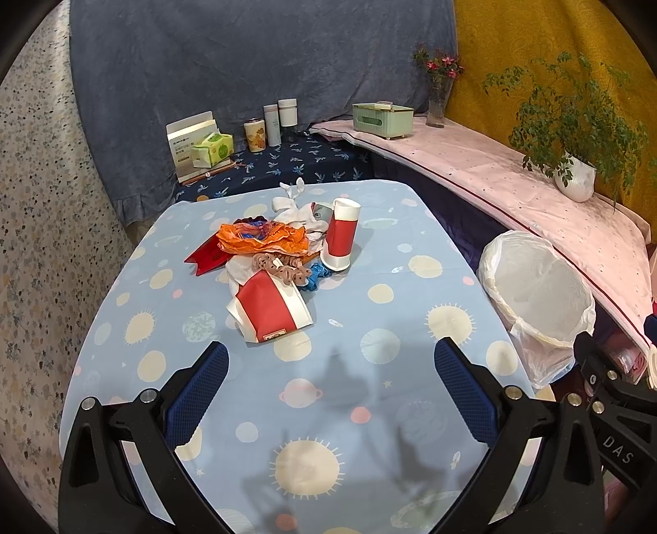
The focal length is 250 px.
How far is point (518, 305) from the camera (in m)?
0.45
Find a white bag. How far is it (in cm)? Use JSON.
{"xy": [538, 288], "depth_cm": 39.7}
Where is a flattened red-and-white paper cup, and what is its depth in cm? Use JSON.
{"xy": [271, 308], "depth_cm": 28.6}
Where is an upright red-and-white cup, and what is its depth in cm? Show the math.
Location: (341, 234)
Opposite edges: (326, 231), (354, 237)
Size in pixels = sqrt((354 - 326)**2 + (237 - 231)**2) = 29 px
Physical size ~ 3.9 cm
Depth = focal length * physical size / size in pixels = 250 * 3.9 / 29 = 33.6 cm
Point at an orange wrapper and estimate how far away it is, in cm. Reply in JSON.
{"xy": [263, 238], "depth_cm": 33.5}
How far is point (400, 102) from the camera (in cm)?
109.0
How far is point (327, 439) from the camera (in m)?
0.20
